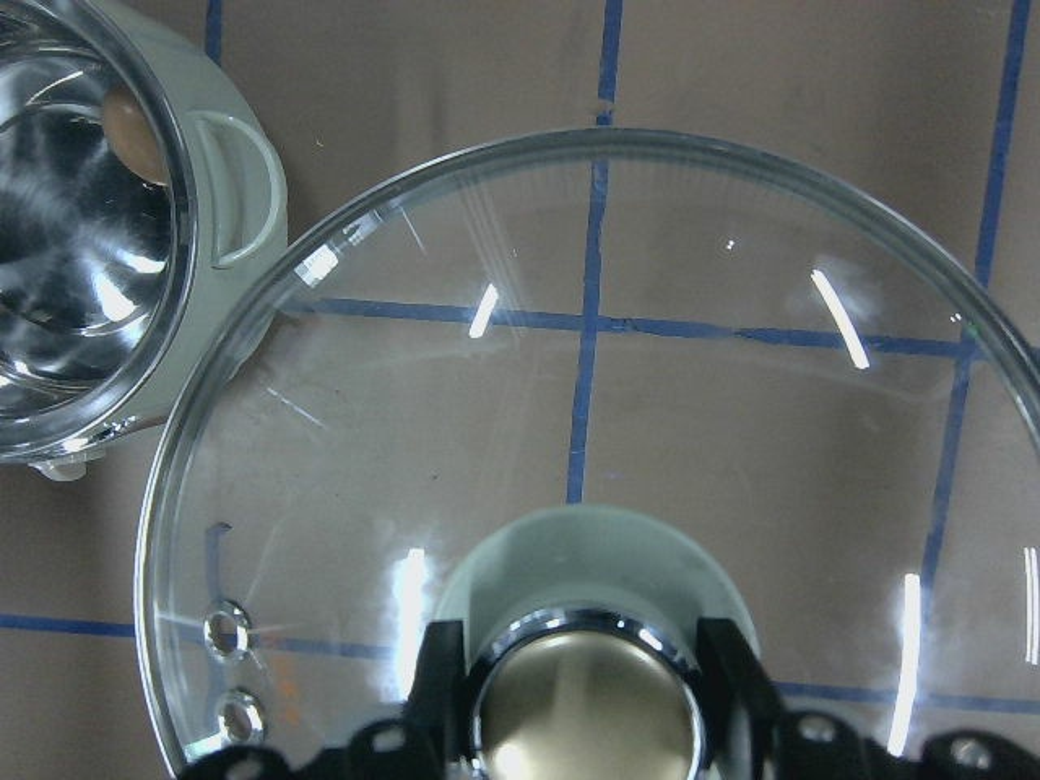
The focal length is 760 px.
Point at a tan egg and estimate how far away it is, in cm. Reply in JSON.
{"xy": [124, 122], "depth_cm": 40.1}
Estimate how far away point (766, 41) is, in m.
0.444
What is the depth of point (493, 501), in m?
0.494
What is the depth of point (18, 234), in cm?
44.1
